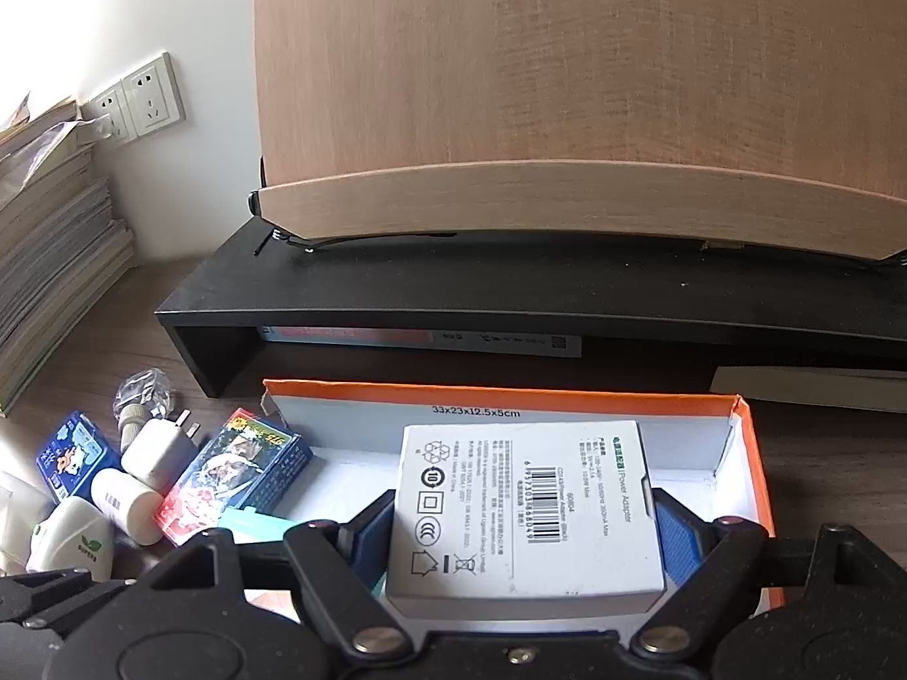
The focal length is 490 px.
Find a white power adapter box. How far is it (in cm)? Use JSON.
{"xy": [513, 520], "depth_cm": 12.0}
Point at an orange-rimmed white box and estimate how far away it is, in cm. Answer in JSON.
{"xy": [699, 440], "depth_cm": 20.6}
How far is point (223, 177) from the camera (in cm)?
41.1
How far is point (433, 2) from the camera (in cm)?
19.2
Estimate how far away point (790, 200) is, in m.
0.199
